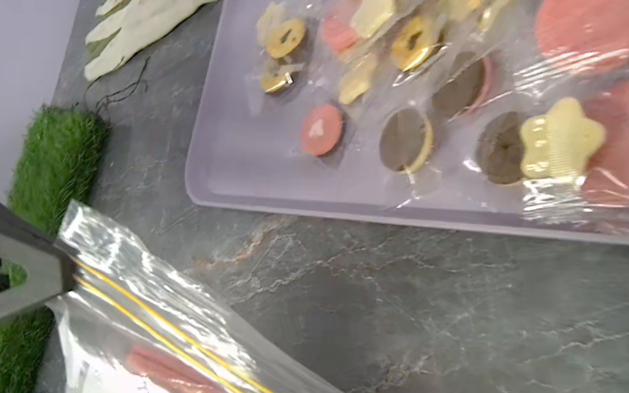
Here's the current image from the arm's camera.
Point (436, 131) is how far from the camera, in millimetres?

253 mm

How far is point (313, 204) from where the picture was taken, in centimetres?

30.3 cm

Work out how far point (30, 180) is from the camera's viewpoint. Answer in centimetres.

55.2 cm

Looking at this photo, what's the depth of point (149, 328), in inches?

6.6 in

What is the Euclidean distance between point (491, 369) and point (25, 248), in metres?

0.193 m

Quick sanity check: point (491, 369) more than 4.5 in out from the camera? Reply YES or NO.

YES

